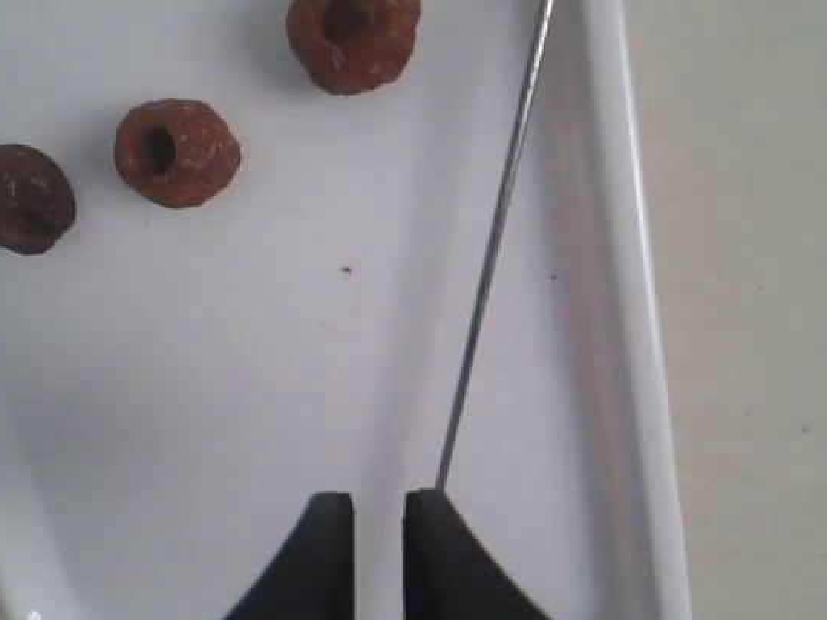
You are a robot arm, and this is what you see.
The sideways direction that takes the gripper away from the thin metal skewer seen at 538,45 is left.
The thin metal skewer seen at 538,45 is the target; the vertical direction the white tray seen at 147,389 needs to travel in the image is up.
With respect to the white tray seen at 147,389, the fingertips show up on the right side of the frame.
